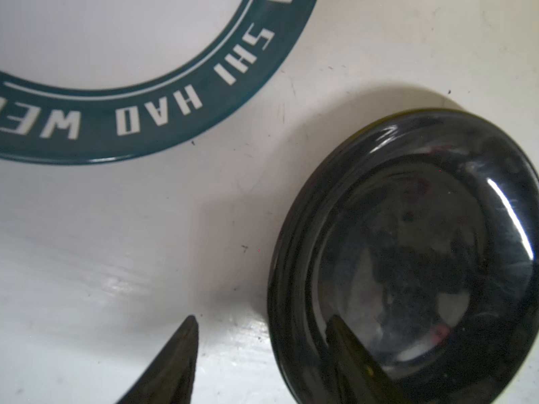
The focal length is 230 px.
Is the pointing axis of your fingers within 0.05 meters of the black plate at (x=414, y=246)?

No

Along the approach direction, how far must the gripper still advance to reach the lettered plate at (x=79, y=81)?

Around 3.0 centimeters

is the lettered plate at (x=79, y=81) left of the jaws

Yes

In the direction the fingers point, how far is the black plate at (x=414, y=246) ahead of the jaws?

Around 2.9 centimeters

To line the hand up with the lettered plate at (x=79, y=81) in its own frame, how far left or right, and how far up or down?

Left 6.4 centimeters, up 8.6 centimeters

